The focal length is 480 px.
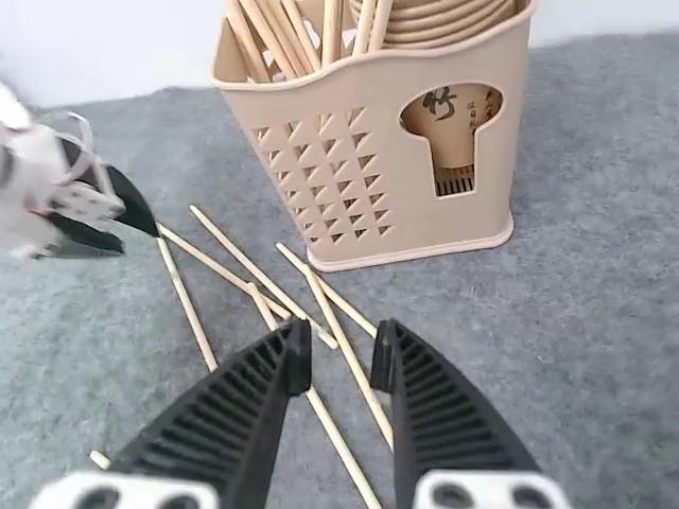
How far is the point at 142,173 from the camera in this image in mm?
450

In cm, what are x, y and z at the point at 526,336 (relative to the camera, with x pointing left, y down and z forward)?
(-10.2, 4.7, 27.6)

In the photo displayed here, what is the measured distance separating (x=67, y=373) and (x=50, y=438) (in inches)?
1.76

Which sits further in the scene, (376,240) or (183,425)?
(376,240)

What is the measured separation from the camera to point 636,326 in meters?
0.27

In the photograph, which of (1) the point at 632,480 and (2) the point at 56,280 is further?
(2) the point at 56,280

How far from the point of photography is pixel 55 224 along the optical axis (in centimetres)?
27.7

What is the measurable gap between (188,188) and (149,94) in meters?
0.17

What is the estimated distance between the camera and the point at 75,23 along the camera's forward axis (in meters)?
0.46

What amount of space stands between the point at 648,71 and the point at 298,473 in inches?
15.07

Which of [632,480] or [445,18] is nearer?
[445,18]

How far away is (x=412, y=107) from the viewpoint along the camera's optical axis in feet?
0.76

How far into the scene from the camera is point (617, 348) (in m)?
0.26

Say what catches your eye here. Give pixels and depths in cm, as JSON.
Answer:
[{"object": "basket", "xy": [350, 179], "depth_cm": 26.4}, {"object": "cups", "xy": [457, 18], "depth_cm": 19.3}]

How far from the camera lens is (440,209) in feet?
0.95

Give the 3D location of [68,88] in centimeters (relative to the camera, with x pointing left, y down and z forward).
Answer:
(30.9, -18.4, 52.8)

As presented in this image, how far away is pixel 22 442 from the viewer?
31.4 cm

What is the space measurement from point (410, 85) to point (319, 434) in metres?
0.19
